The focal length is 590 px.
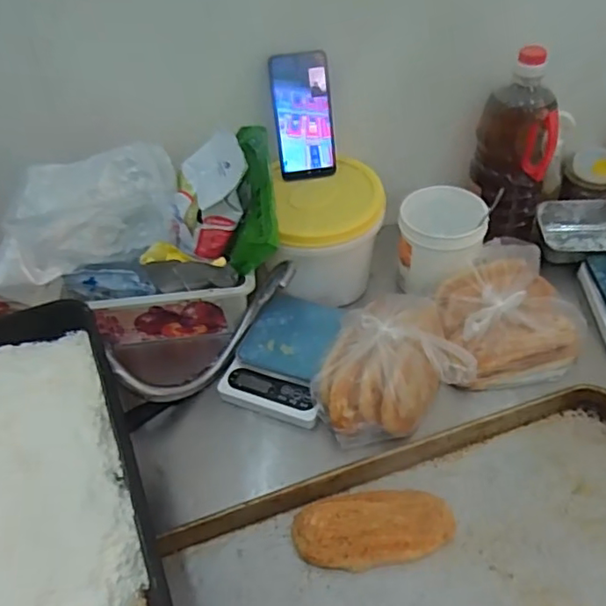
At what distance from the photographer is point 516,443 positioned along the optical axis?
27.53 inches

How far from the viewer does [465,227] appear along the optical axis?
2.811 ft

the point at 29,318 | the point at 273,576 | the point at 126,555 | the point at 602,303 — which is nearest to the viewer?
the point at 126,555

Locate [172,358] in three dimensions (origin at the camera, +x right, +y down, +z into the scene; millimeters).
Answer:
(-189, 81, 860)

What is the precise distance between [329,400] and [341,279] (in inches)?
8.88

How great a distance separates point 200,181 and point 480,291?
377 mm

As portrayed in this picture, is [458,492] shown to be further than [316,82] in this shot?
No

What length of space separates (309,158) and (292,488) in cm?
43.5

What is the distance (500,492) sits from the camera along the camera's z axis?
65.7 centimetres

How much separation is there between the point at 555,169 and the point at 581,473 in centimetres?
46.8

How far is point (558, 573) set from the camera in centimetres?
59.4

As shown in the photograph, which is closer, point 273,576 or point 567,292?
point 273,576

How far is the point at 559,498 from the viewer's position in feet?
2.134

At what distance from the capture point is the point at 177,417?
0.748m

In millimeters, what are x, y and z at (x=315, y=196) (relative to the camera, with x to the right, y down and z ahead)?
(17, -143, 795)

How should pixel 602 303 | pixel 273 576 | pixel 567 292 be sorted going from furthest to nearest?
pixel 567 292 > pixel 602 303 > pixel 273 576

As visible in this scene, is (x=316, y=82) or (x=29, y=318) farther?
(x=316, y=82)

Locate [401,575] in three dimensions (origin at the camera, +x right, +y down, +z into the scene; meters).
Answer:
(0.099, 0.273, 0.595)

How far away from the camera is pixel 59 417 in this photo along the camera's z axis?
0.582 metres

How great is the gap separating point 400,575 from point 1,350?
485 mm

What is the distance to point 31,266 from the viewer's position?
2.271 feet

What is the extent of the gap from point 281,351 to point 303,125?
0.997 feet

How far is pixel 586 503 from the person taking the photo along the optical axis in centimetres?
64.5
